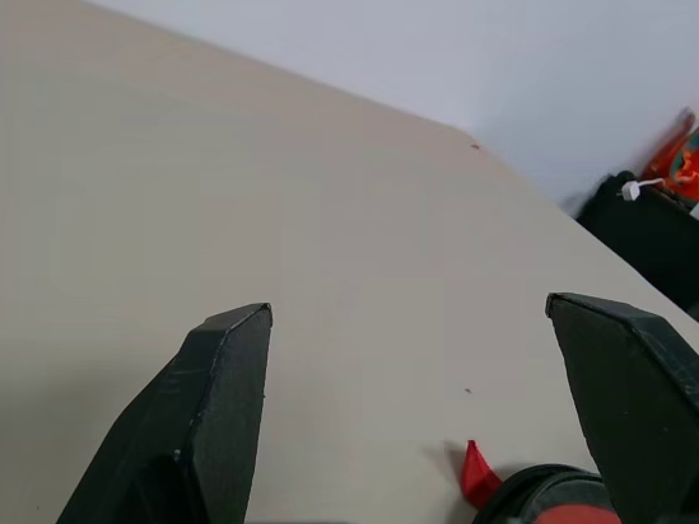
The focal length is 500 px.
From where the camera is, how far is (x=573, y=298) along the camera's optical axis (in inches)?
3.78

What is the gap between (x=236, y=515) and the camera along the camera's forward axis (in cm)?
7.2

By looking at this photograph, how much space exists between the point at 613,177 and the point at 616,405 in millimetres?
1148

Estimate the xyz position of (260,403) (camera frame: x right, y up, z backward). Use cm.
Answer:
(-1.7, -2.7, -9.4)

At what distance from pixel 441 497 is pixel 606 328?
0.476 feet

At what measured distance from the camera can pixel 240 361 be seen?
0.081 meters

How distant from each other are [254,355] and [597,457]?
6.3cm

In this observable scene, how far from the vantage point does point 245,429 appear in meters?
0.081

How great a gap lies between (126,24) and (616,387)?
0.529m

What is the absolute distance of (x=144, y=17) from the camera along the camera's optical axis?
0.518 metres

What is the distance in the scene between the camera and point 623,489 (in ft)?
0.251

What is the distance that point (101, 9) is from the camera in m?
0.475

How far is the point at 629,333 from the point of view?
0.247 feet

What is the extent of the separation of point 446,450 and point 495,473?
0.084 ft

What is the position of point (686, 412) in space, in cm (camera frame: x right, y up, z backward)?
(4.3, -1.9, -6.3)

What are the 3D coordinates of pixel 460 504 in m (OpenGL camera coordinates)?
(0.045, -0.099, -0.201)

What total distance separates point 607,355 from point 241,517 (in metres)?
0.063

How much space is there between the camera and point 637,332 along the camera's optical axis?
7.4cm
